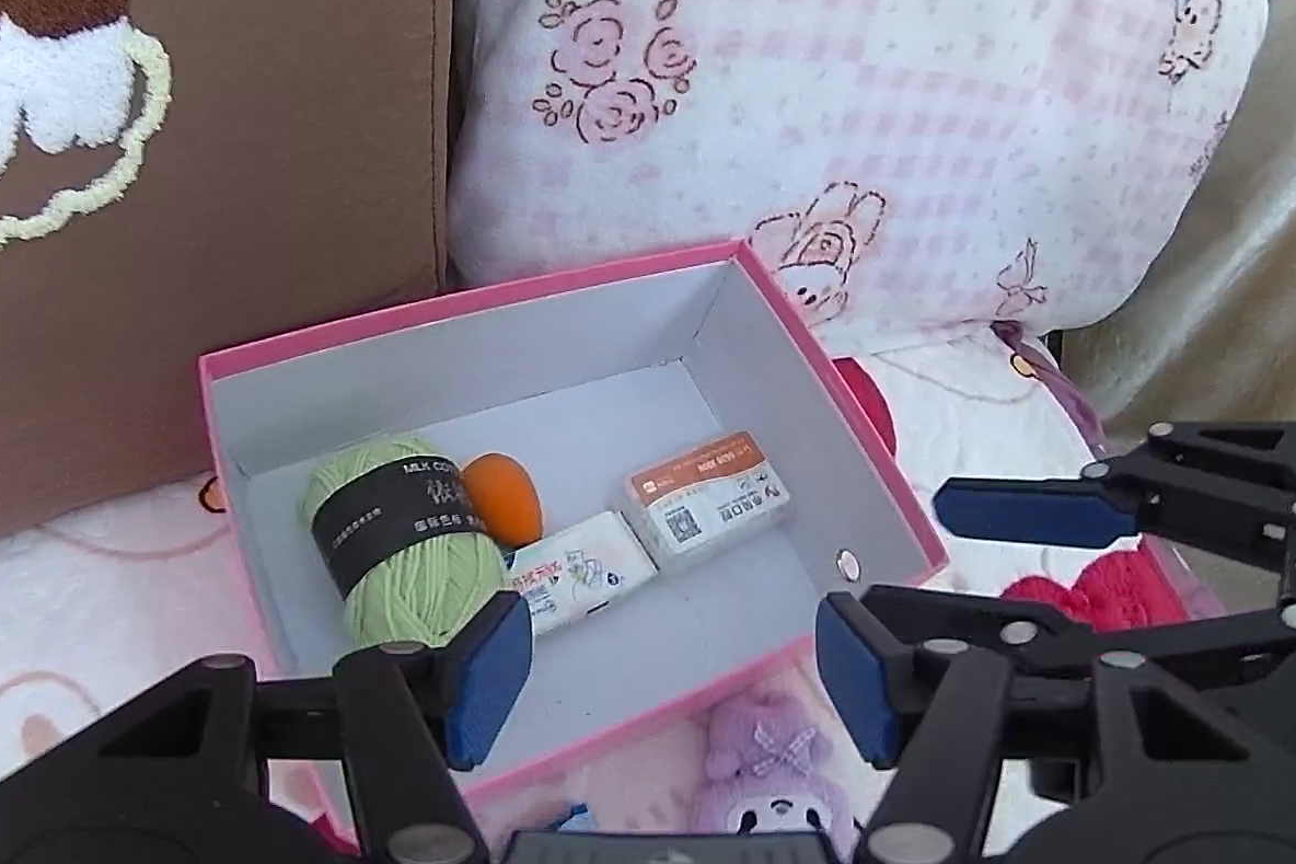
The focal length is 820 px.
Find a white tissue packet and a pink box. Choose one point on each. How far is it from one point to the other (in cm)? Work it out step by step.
White tissue packet: at (582, 582), depth: about 39.8 cm
Pink box: at (868, 447), depth: about 39.2 cm
Gap across the image: about 15.5 cm
Depth gap = 39.8 - 39.2 = 0.6 cm
Straight-line distance = sqrt(gap across the image^2 + depth gap^2) = sqrt(15.5^2 + 0.6^2) = 15.5 cm
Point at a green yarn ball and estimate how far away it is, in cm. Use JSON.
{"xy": [396, 543], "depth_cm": 32.7}
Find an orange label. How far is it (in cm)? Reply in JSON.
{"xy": [696, 470], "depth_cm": 43.9}
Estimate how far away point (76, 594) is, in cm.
32.6
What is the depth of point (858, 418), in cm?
39.4
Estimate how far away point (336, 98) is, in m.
0.285
